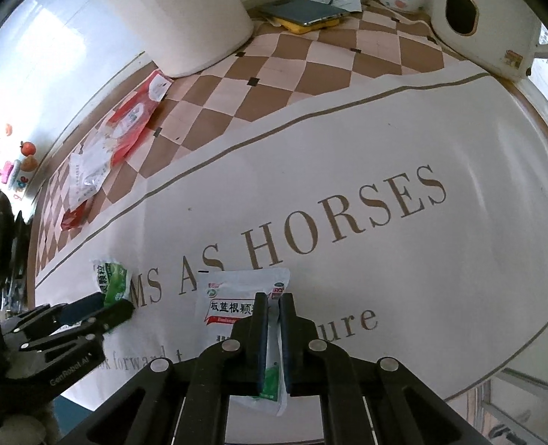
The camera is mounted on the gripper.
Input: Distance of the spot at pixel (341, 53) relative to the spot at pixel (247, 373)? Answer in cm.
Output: about 26.6 centimeters
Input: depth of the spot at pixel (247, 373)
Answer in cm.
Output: about 6.4 centimeters
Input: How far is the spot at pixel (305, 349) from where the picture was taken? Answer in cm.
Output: about 7.4 centimeters
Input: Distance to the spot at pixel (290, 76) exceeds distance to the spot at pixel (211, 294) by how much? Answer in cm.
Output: about 4.9 centimeters
